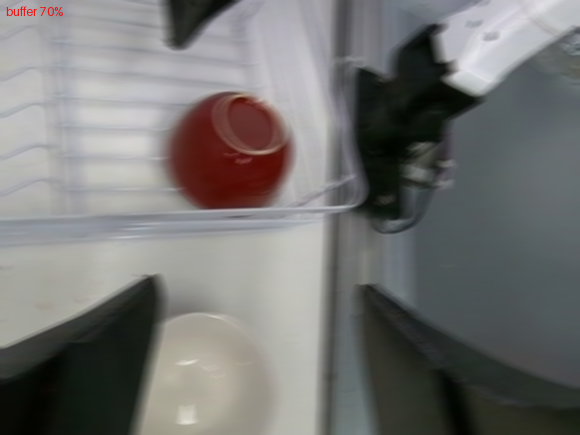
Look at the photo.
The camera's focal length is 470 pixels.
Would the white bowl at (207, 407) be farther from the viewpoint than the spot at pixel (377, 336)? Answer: Yes.
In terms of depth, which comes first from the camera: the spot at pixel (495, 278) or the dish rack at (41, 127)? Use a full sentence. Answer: Of the spot at pixel (495, 278) and the dish rack at (41, 127), the shallower in depth is the dish rack at (41, 127).
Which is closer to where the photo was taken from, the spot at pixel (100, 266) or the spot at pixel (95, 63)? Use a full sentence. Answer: From the camera's viewpoint, the closer of the spot at pixel (100, 266) and the spot at pixel (95, 63) is the spot at pixel (100, 266).
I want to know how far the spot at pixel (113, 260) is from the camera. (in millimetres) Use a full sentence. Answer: From the lens, the spot at pixel (113, 260) is about 389 millimeters away.
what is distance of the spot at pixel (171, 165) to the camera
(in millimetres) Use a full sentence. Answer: The distance between the lens and the spot at pixel (171, 165) is 408 millimeters.
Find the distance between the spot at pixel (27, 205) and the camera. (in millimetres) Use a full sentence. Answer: The range from the camera to the spot at pixel (27, 205) is 375 millimeters.
